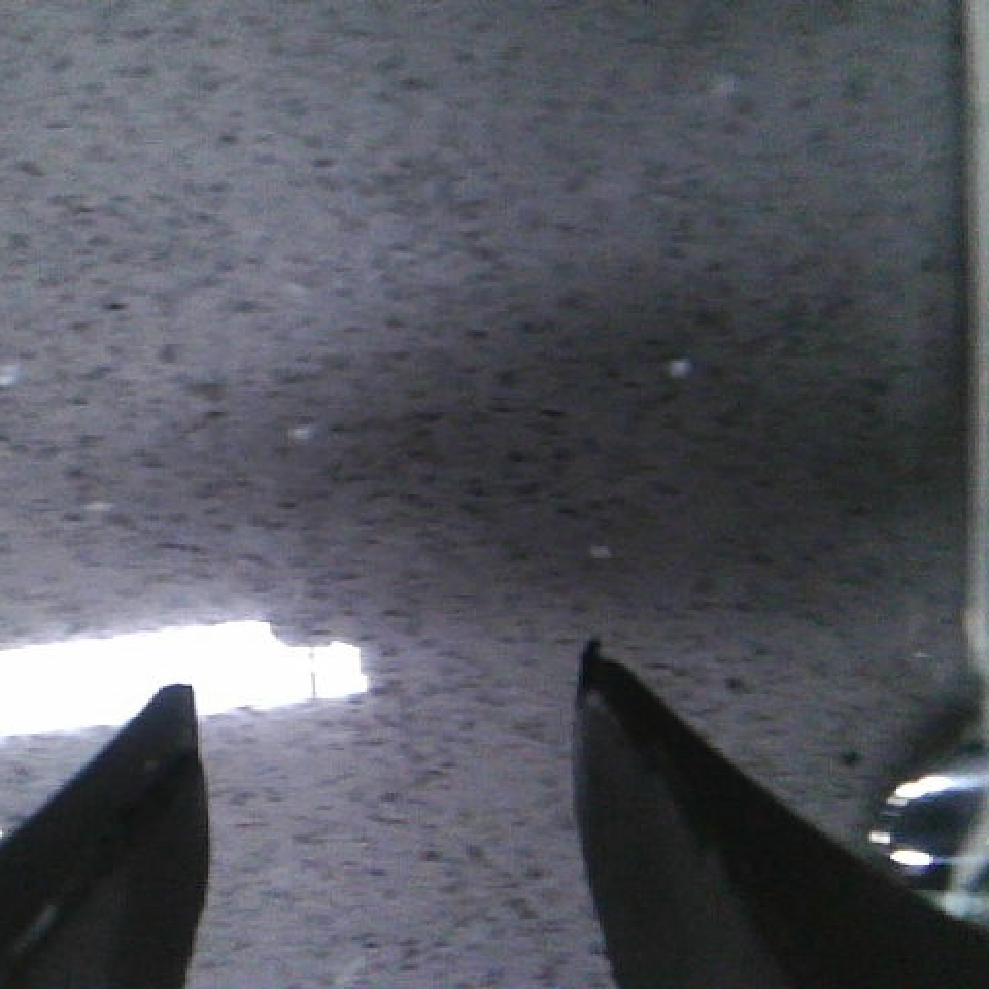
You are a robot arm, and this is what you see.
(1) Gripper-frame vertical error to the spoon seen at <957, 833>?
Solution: 64 mm down
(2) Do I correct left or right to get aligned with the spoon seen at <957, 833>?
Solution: Right
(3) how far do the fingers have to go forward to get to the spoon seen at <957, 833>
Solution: Around 63 mm
